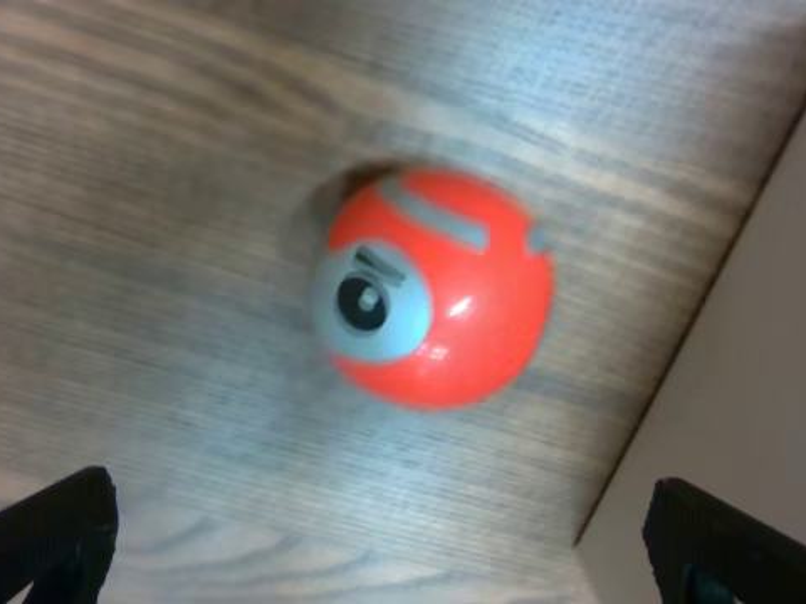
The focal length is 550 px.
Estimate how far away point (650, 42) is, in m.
0.144
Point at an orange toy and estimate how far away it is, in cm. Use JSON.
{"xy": [434, 275], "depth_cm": 10.9}
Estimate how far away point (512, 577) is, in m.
0.211
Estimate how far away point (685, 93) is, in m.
0.149
